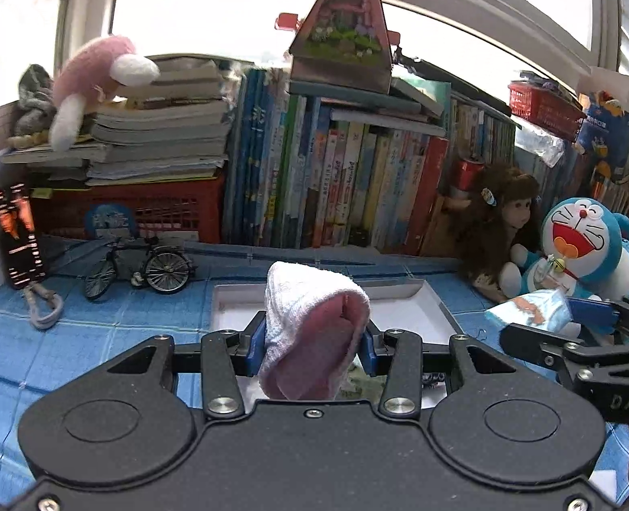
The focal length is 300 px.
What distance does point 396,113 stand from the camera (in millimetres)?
442

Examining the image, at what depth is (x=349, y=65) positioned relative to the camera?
1.356ft

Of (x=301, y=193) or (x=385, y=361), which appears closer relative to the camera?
(x=385, y=361)

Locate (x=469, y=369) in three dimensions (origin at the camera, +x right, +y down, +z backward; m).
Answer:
(0.044, 0.033, -0.074)

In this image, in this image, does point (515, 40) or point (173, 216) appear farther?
point (515, 40)

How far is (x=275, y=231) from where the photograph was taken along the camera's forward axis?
19.98 inches

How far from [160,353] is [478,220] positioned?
512mm

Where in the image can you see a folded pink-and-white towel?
(311, 330)

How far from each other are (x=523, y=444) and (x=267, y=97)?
1.391 ft

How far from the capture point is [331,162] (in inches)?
18.43

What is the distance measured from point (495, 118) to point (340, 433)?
66.0 cm

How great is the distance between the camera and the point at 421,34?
1.675 ft

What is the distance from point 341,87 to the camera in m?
0.403

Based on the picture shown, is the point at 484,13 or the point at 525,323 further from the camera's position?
the point at 484,13

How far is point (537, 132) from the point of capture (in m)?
0.462

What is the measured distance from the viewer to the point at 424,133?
457mm

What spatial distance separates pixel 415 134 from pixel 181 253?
427 millimetres

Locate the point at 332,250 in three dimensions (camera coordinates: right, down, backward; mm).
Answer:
(31, -9, -534)
